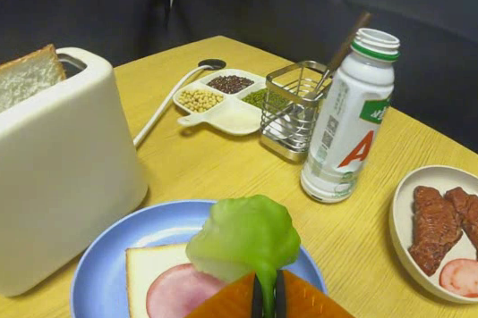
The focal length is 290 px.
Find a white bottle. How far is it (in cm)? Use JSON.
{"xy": [350, 118], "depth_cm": 24.0}
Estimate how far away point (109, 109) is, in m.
0.185
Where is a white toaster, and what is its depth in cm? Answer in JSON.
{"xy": [29, 185], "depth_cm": 14.6}
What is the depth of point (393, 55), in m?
0.203
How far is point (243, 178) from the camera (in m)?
0.321
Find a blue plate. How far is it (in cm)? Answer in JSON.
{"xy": [103, 274], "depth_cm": 18.5}
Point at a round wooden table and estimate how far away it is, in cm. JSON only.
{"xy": [369, 247], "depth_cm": 26.1}
